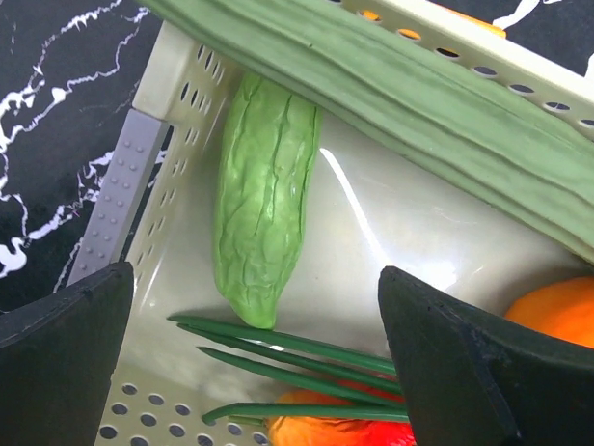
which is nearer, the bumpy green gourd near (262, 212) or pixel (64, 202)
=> The bumpy green gourd near (262, 212).
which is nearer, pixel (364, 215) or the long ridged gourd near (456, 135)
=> The long ridged gourd near (456, 135).
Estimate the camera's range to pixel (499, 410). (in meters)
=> 0.079 meters.
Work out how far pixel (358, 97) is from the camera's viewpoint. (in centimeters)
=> 12.6 centimeters.
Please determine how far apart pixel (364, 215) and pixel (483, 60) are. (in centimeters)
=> 10.1 centimeters.
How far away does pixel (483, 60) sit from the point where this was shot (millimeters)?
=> 136 millimeters.
